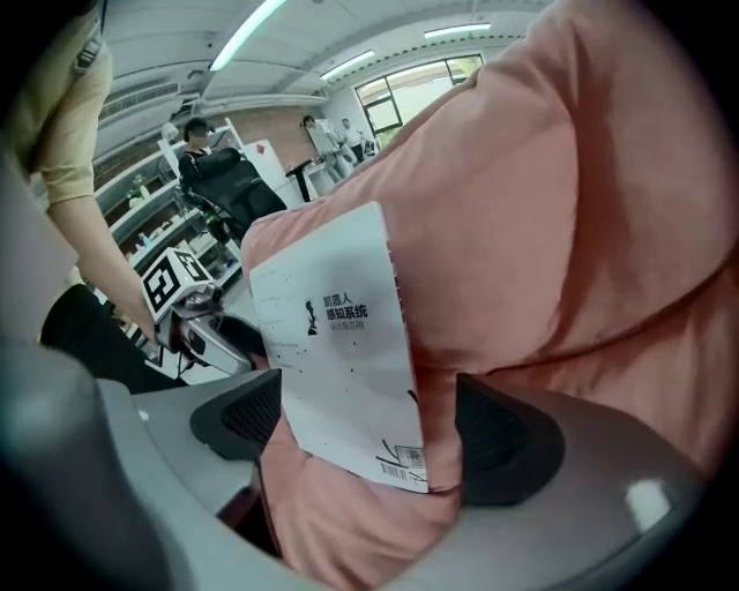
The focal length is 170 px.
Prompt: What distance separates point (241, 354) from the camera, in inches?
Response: 6.7 in or so.

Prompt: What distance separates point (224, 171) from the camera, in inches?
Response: 34.8 in or so.

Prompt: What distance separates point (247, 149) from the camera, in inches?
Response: 72.4 in or so.

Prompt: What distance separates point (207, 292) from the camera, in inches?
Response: 7.4 in or so.

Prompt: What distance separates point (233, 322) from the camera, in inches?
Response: 8.4 in or so.

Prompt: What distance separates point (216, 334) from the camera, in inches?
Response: 6.4 in or so.

